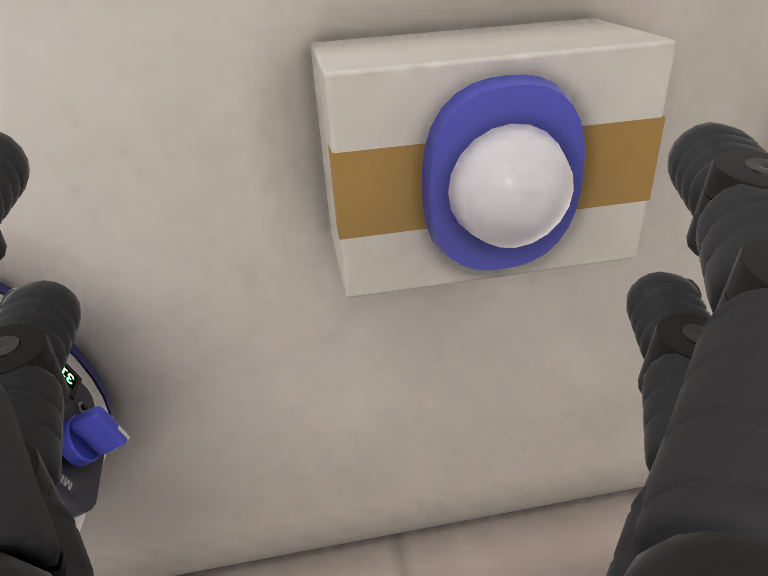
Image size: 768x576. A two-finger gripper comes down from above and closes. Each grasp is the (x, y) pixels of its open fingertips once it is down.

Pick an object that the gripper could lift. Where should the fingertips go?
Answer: [[407, 193], [597, 182]]

